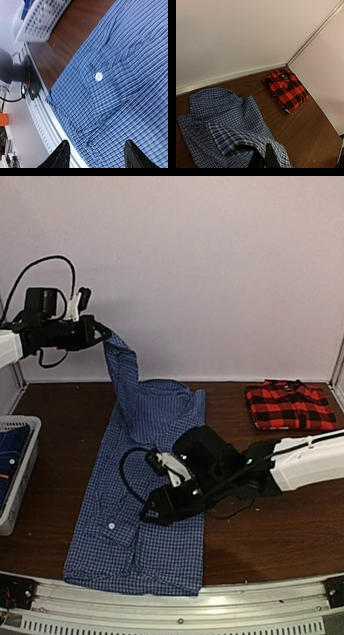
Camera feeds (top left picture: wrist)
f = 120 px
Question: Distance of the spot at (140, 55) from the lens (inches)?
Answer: The spot at (140, 55) sits about 5.9 in away.

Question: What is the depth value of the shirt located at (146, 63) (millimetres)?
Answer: It's roughly 145 mm from the lens.

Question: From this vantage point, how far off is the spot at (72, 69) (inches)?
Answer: Approximately 9.5 in.

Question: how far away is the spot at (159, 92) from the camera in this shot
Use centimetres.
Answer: The depth is 13.1 cm.

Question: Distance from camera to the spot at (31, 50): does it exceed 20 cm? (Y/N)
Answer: Y

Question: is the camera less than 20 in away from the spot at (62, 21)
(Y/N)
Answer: Y

